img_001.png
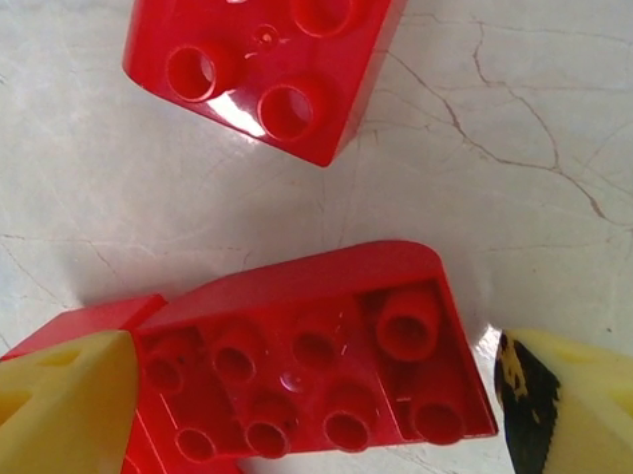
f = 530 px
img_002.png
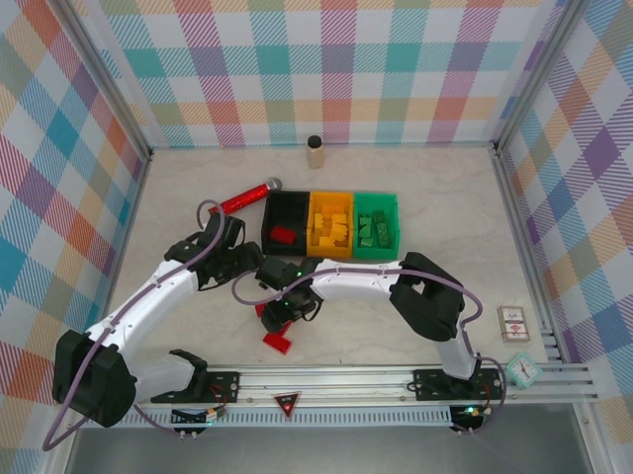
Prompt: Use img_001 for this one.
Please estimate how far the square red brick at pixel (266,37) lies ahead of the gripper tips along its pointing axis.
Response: 1.0 cm

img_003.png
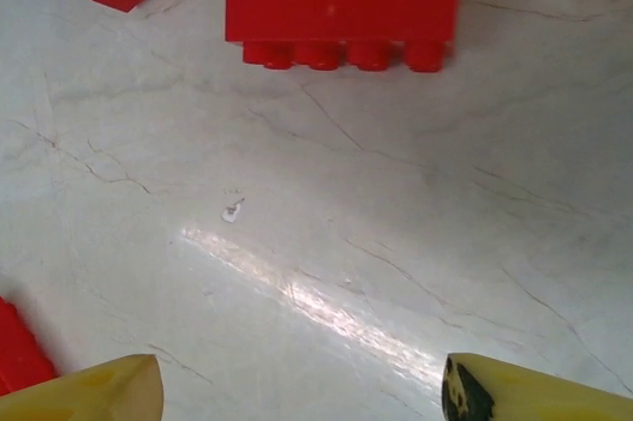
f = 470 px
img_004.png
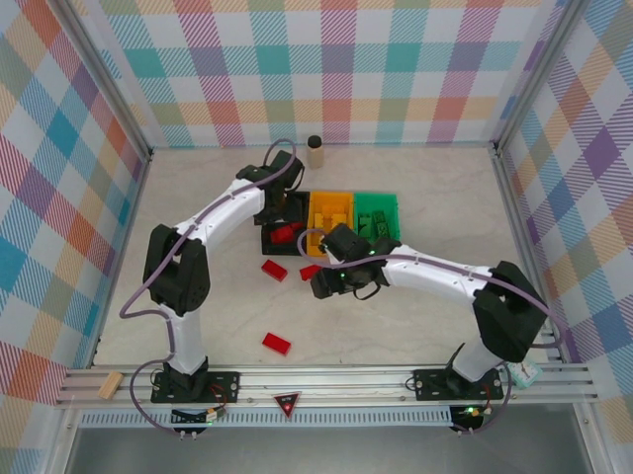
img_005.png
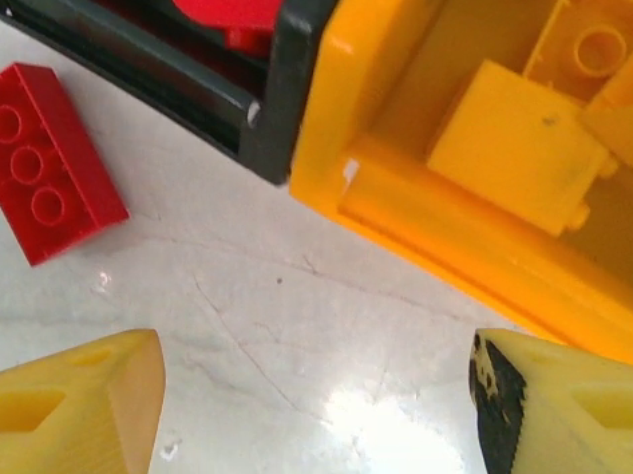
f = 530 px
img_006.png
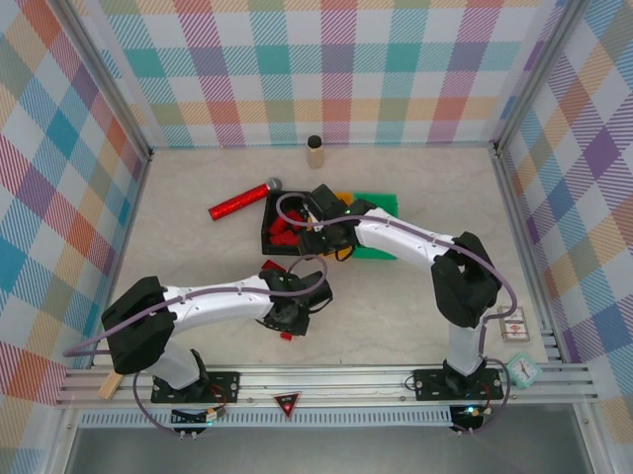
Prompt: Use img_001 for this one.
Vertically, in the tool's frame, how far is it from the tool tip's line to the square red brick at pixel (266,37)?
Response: Up by 5.4 cm

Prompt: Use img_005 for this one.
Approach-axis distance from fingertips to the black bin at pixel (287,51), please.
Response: 3.7 cm

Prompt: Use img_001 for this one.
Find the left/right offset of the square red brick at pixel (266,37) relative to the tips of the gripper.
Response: Left by 0.7 cm

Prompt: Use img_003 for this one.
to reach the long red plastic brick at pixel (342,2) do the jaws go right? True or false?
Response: True

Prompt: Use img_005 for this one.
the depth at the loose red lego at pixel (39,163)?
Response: 18.3 cm

